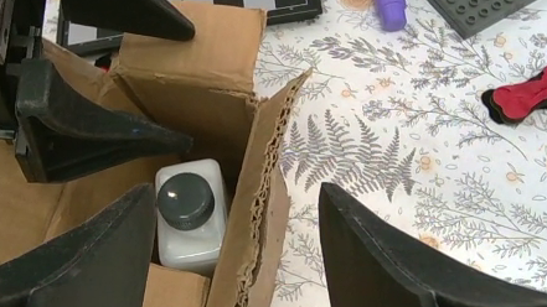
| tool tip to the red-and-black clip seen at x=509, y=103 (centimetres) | 41 |
